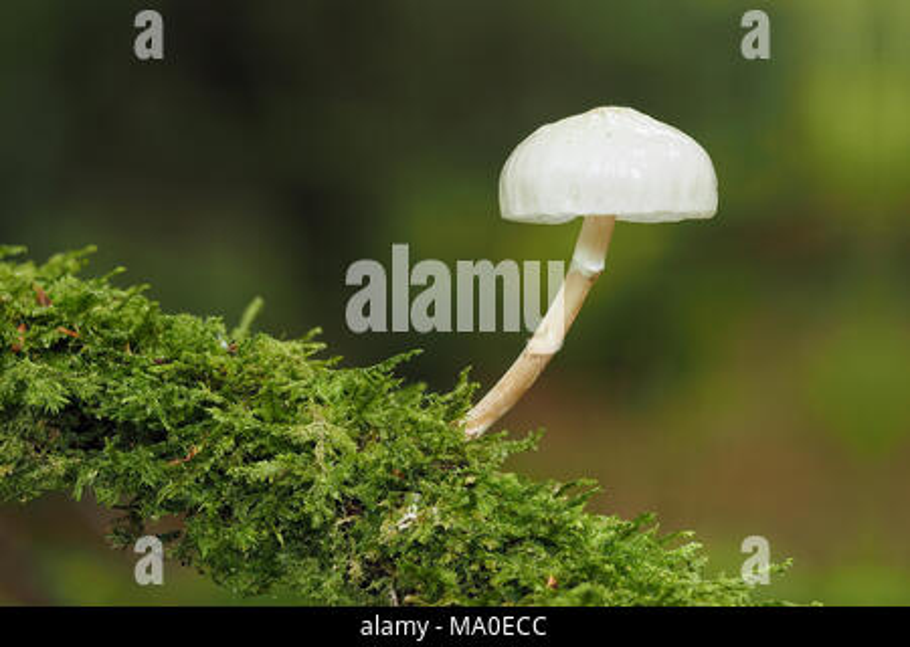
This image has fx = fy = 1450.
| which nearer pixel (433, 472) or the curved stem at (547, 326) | pixel (433, 472) |
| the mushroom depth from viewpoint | 19.5 cm |
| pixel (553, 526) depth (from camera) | 16.5 cm |
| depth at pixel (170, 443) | 17.7 cm |
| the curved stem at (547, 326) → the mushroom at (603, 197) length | 2.2 cm |
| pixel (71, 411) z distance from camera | 18.3 cm |
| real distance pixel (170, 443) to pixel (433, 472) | 3.3 cm |
